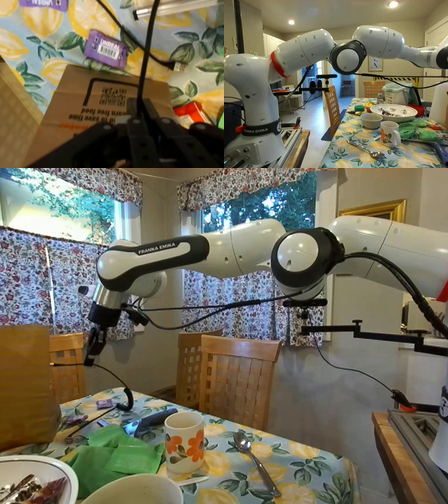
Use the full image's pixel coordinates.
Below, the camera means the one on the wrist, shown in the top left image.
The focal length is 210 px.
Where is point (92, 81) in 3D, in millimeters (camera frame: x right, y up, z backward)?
(-31, 3, -327)

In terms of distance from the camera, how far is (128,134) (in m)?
0.111

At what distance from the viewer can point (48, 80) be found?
1.293ft

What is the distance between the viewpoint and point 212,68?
33.1cm

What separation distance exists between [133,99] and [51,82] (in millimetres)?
266

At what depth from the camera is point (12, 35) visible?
1.136 feet

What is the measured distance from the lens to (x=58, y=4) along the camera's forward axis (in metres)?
0.300

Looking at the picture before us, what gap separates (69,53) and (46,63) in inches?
1.96

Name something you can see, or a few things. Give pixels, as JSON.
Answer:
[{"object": "cable", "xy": [152, 20]}]

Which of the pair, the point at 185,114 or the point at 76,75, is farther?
the point at 185,114

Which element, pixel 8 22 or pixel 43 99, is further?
pixel 43 99

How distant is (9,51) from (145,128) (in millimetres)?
327

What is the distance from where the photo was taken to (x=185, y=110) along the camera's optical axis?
1.249ft

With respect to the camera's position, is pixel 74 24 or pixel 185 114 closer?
pixel 74 24

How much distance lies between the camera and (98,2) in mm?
294

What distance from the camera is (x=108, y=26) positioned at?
12.36 inches

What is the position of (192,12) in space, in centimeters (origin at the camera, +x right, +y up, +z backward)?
(10.5, 9.4, -28.4)
